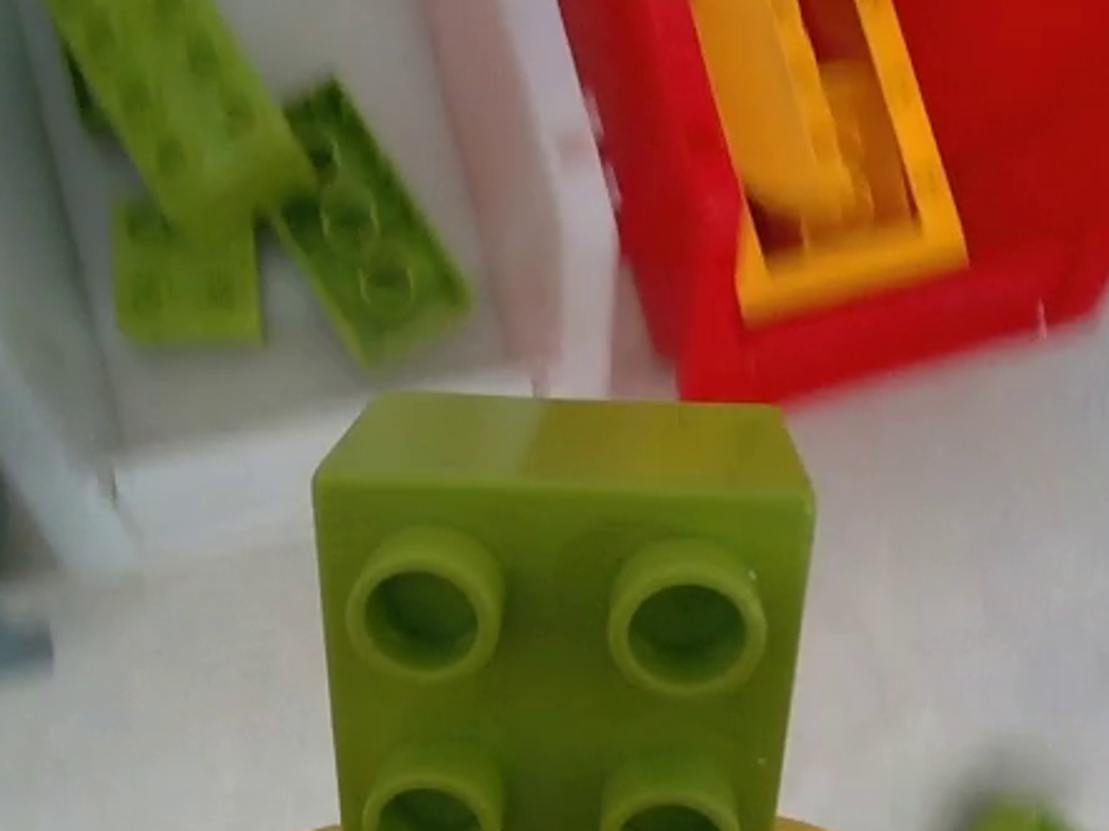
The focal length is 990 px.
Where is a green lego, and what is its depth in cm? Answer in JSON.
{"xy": [564, 584], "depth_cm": 6.5}
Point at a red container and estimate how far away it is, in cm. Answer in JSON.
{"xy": [1057, 76], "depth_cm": 23.4}
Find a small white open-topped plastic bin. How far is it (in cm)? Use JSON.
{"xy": [474, 43], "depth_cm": 21.2}
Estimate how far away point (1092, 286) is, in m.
0.244
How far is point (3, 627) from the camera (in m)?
0.185
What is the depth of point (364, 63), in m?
0.251
